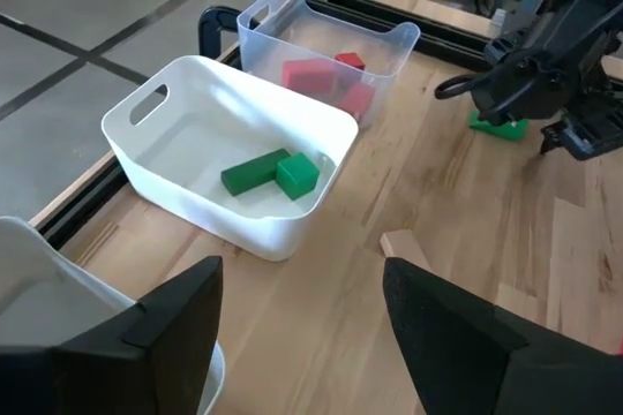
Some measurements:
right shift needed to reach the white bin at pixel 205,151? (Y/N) N.
